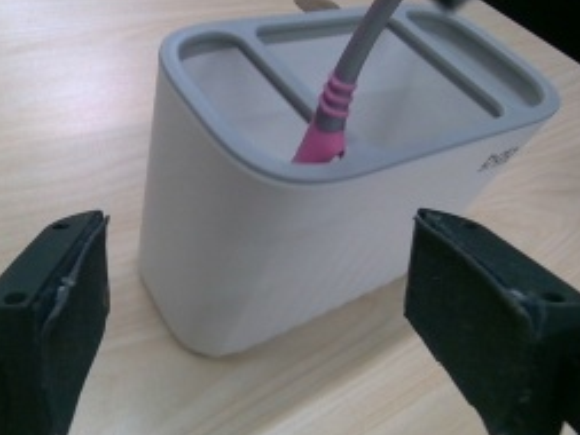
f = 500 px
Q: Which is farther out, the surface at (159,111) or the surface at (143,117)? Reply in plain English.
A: It would be the surface at (143,117).
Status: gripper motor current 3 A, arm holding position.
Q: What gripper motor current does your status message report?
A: The gripper motor current is reported as 3 A.
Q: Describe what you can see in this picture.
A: A white holder with a grey divided top stands on a light wood-look surface, with a grey and pink object sticking out of it and two dark gripper fingers at the sides.
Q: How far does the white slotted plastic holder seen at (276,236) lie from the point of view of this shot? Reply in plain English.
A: It's 0.147 m away.
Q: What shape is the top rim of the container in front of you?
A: A long rounded rectangle
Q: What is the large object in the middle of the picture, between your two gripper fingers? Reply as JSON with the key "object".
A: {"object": "white holder with a grey divided top"}
